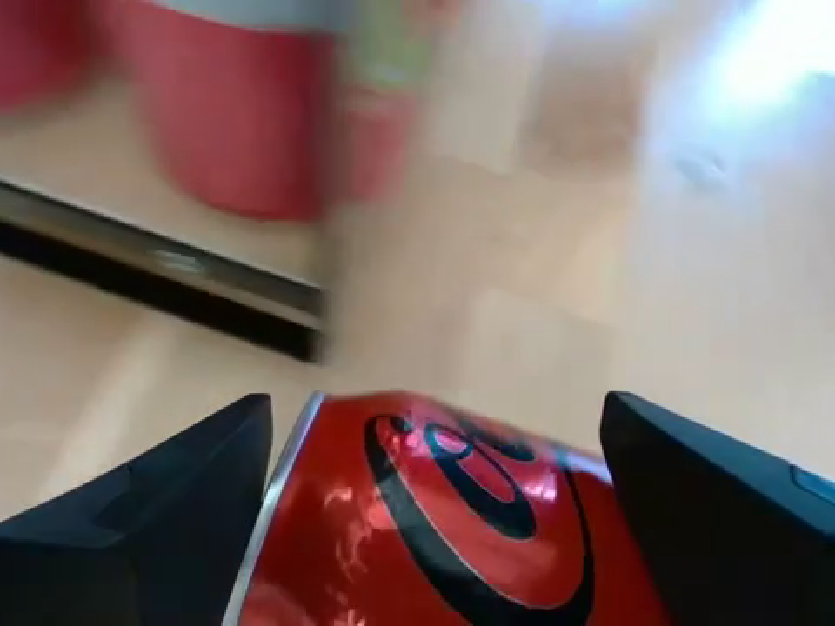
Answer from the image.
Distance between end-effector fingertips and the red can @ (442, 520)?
0.8 in.

